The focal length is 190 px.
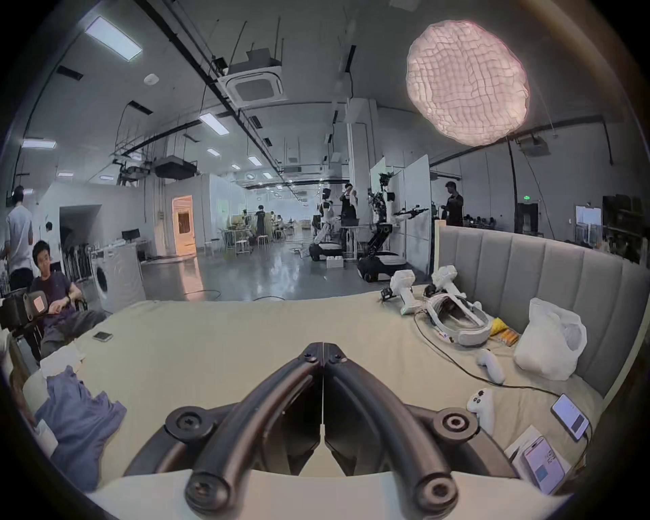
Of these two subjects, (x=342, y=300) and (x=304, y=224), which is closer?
(x=342, y=300)

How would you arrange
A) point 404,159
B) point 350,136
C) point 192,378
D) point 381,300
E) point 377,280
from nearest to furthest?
point 192,378 → point 381,300 → point 377,280 → point 350,136 → point 404,159

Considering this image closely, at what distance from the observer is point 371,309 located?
83.1cm

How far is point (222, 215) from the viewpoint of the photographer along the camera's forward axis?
616.2cm

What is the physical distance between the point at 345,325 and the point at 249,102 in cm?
396.4

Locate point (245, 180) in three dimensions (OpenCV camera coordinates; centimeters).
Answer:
(-304.1, -307.3, 657.4)

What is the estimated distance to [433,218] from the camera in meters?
2.42

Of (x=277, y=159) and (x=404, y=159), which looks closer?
(x=404, y=159)

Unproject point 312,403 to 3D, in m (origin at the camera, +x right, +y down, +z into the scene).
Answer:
(-0.006, 0.071, 0.079)

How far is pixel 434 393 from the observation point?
344 mm

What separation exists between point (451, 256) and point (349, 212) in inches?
131.59

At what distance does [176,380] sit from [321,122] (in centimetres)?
753.2

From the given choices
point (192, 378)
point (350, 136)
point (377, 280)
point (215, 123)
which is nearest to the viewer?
point (192, 378)

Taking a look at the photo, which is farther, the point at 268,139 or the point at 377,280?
the point at 268,139

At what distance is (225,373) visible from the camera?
1.449 ft

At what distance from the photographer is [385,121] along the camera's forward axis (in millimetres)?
5327

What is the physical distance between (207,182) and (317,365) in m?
7.41

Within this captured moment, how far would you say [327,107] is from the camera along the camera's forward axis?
199.49 inches

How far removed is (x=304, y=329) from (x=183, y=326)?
21.45 inches

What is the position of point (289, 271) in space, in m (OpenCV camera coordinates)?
(-0.652, 0.194, 3.476)

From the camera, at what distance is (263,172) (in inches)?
258.78

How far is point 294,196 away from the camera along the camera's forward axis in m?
6.46

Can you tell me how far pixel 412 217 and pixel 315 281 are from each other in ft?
5.49
